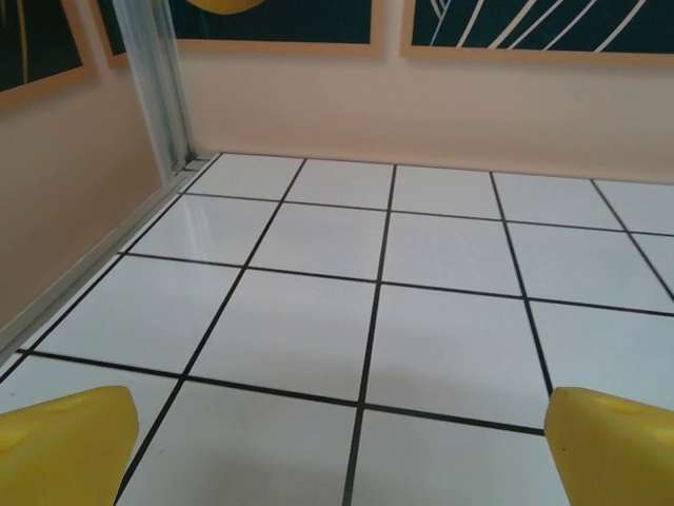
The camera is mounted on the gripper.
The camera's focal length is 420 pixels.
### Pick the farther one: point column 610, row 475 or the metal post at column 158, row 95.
Farther: the metal post at column 158, row 95

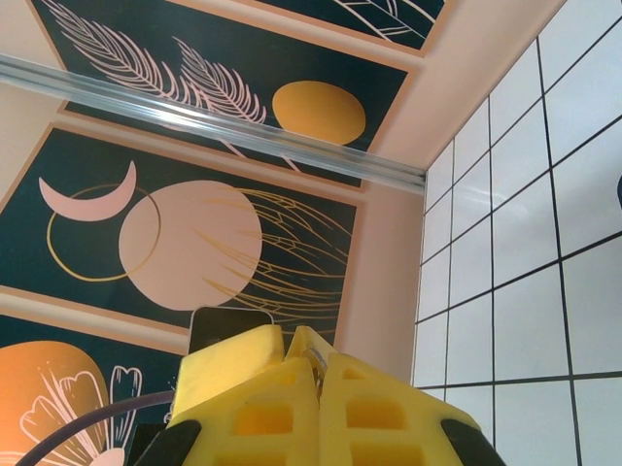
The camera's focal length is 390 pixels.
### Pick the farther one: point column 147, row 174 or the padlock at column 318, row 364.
Farther: point column 147, row 174

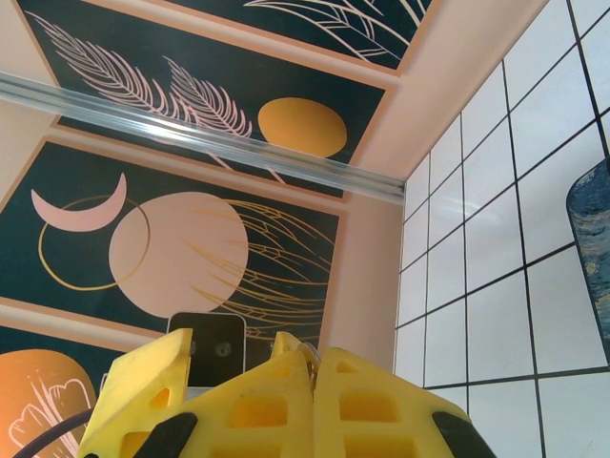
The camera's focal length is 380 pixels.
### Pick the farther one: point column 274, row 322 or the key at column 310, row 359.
Farther: point column 274, row 322

